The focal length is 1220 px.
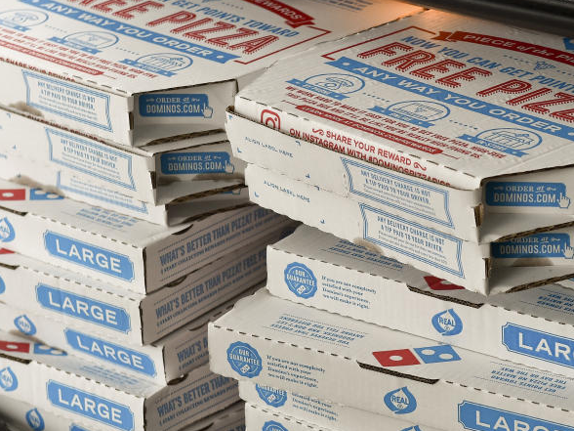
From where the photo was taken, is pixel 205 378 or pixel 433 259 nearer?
pixel 433 259

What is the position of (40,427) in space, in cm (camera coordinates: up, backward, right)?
(-31, -180, -36)

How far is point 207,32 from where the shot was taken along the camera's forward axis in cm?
164

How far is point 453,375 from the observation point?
1.37 metres

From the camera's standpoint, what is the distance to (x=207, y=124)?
1535 millimetres

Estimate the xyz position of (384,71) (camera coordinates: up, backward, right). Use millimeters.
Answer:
(171, -1457, 116)

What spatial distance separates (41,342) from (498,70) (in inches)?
30.4

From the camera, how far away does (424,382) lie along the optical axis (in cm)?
138

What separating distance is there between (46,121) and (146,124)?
0.19 meters

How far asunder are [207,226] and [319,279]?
0.20 metres

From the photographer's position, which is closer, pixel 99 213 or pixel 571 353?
pixel 571 353

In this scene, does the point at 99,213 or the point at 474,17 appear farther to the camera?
the point at 99,213

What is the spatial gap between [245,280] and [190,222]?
0.16 metres

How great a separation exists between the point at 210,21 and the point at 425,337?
0.54 m

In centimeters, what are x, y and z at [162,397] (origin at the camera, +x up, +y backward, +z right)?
(-24, -163, -17)

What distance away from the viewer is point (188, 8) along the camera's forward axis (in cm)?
173

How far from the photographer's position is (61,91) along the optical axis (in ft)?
5.18

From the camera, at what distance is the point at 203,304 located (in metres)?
1.66

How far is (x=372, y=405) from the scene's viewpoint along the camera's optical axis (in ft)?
4.74

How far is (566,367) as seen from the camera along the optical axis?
132 cm

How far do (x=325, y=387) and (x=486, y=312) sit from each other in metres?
0.23
